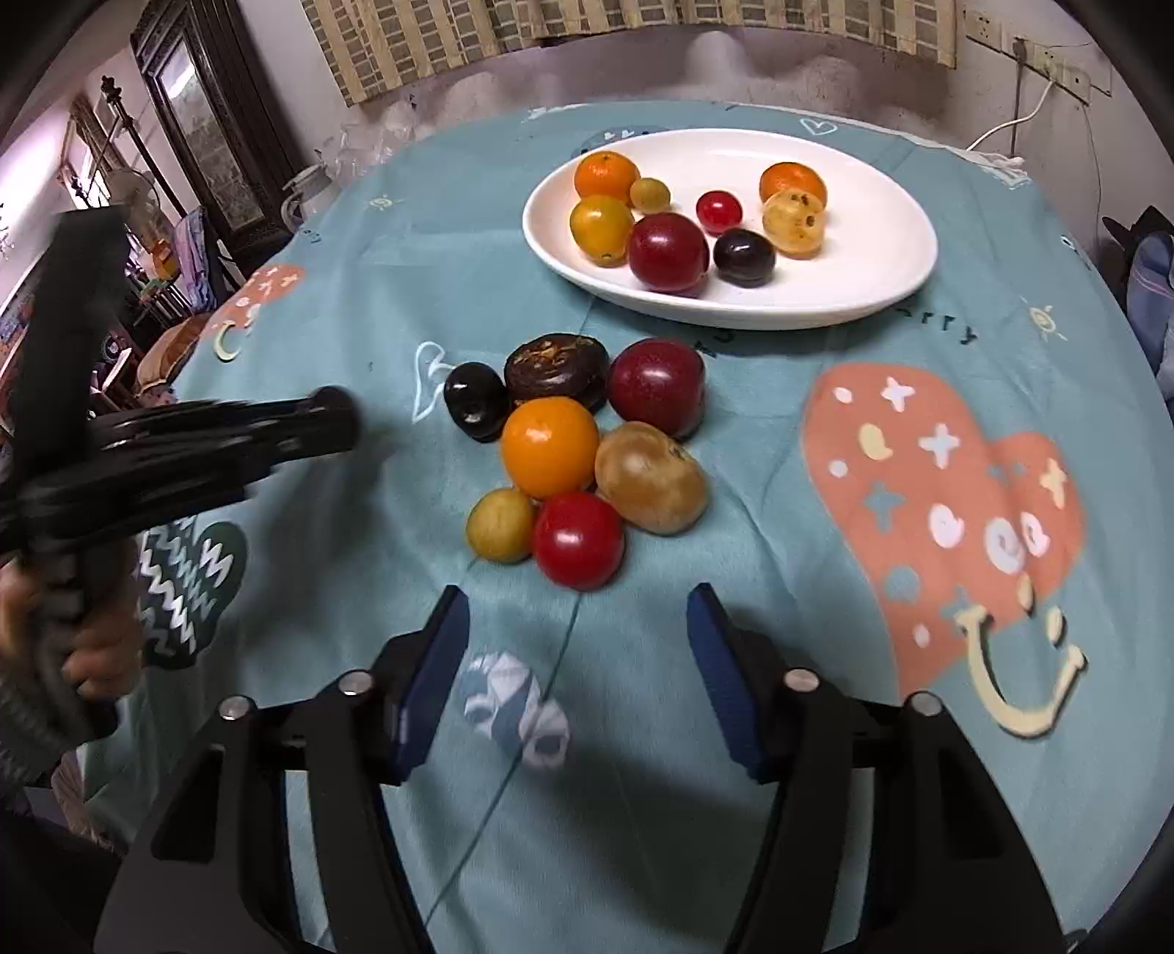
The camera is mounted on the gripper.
Considering the location of the brownish fruit at <646, 475>, what displacement along the camera's left/right, up/down and forward/back would the orange fruit at <552, 435> need to reach it?
a: left by 0.03 metres, down by 0.01 metres and back by 0.02 metres b: right by 0.03 metres, down by 0.01 metres and back by 0.02 metres
b: right by 0.03 metres, down by 0.01 metres and back by 0.02 metres

In the image, should the red tomato at <580, 528> move up or down to reach the white plate at <878, 253>?
a: up b: down
a: up

If the robot picked up the brownish fruit at <646, 475>, would it need to carry it left or right to reach the white plate at <878, 253>?
a: right b: left
a: right

